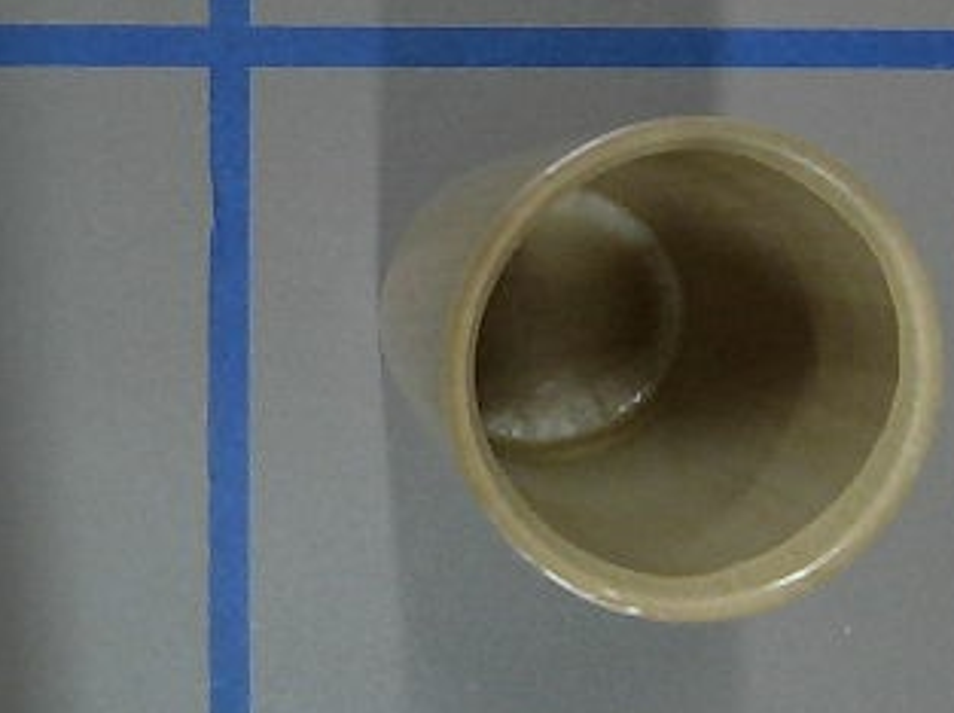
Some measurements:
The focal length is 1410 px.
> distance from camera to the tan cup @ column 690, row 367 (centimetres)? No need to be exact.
34
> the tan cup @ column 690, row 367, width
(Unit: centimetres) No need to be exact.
8
